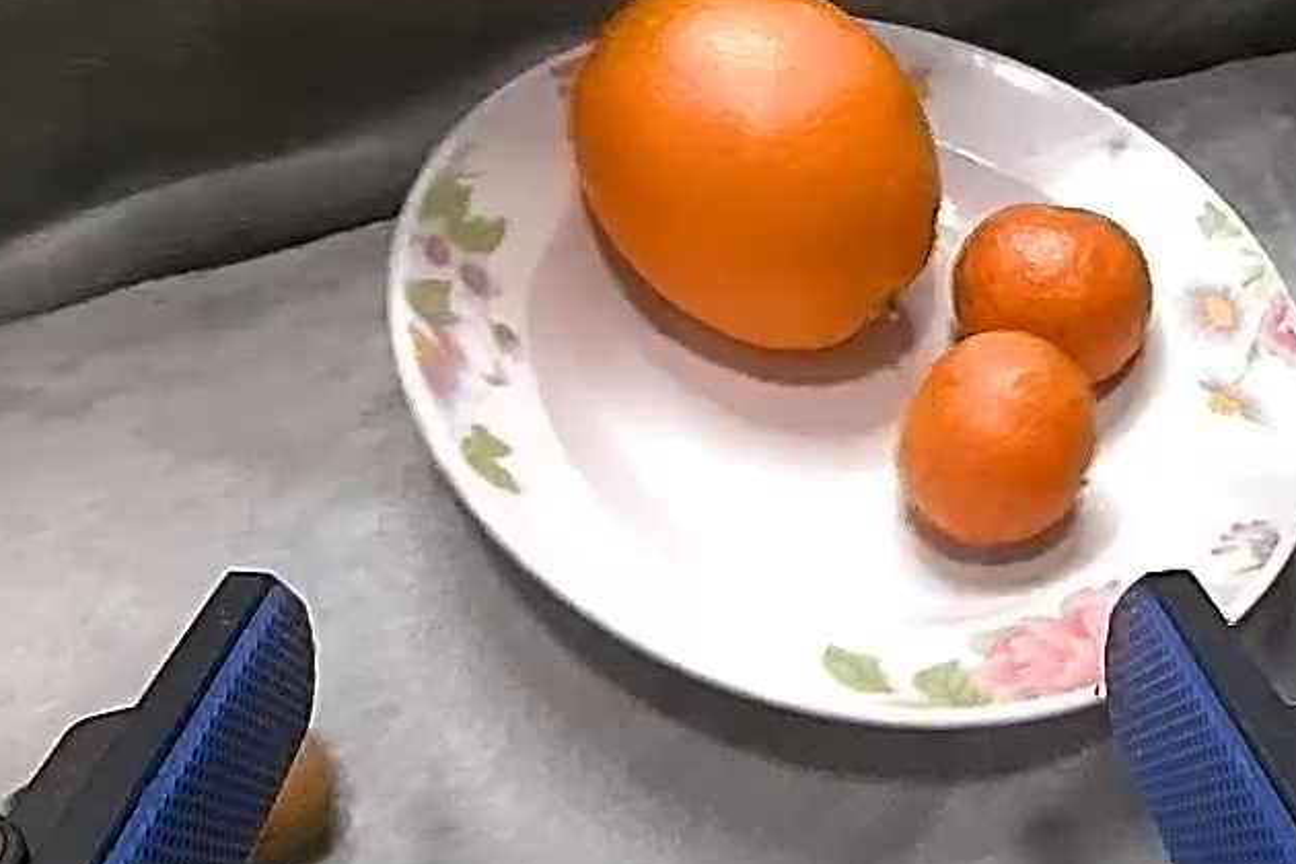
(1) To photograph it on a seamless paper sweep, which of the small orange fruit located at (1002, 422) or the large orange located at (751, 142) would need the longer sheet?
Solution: the large orange
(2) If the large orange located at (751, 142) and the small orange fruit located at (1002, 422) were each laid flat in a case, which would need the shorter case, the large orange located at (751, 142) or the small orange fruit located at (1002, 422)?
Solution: the small orange fruit
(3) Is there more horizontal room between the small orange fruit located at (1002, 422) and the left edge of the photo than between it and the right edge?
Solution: yes
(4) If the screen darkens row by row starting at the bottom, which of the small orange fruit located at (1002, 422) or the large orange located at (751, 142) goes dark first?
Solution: the small orange fruit
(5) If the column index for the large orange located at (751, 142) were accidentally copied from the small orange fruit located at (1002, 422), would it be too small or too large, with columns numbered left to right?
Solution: too large
